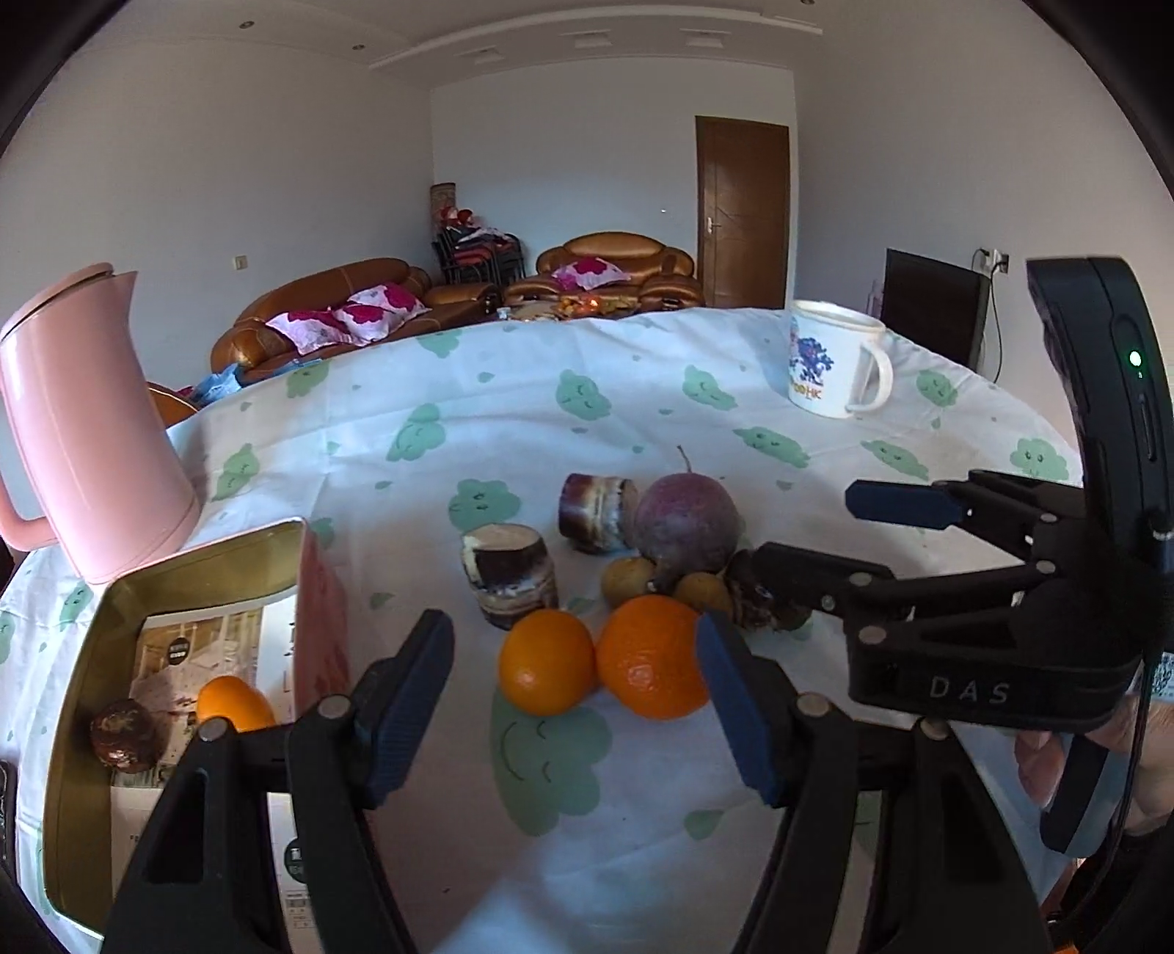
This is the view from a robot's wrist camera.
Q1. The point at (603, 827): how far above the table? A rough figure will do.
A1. 0 millimeters

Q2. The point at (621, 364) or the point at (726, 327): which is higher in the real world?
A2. the point at (726, 327)

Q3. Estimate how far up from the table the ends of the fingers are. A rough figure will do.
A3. 52 millimeters

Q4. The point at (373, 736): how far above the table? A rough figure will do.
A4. 84 millimeters

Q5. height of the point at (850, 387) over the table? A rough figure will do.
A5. 32 millimeters

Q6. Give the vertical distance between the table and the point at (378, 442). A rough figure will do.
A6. 0 millimeters

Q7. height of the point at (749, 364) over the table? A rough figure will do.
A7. 19 millimeters

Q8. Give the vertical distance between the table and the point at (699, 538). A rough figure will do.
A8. 34 millimeters

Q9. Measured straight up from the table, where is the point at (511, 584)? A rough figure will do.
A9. 26 millimeters

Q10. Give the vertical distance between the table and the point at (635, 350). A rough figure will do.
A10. 33 millimeters

